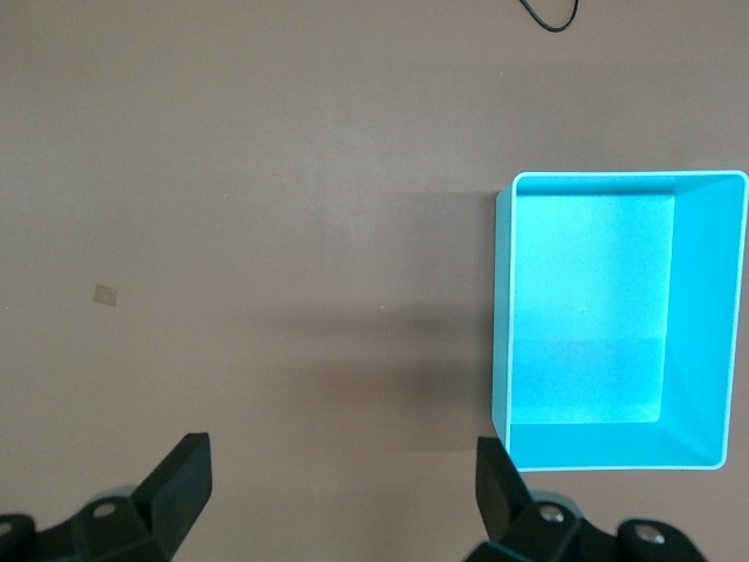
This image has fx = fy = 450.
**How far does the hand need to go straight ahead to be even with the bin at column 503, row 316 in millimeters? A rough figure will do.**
The forward offset of the bin at column 503, row 316 from the gripper's fingertips along the approach axis is 352 mm.

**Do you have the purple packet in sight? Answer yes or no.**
no

